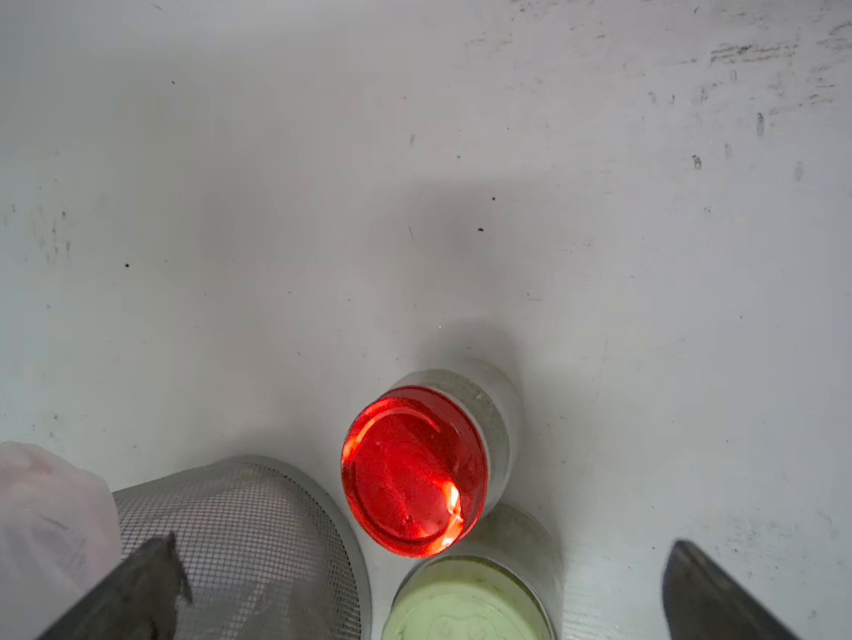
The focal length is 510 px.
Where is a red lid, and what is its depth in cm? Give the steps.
Position in the image: (413, 458)
Endpoints: (355, 516), (474, 427)
Size in pixels = √((474 − 355)² + (516 − 427)²) = 149 px
Physical size ≈ 6.4 cm
Distance = focal length × physical size ÷ size in pixels = 510 × 6.4 ÷ 149 = 21.9 cm
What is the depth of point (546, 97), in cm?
34.4
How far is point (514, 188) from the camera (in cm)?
34.5
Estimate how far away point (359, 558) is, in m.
0.354
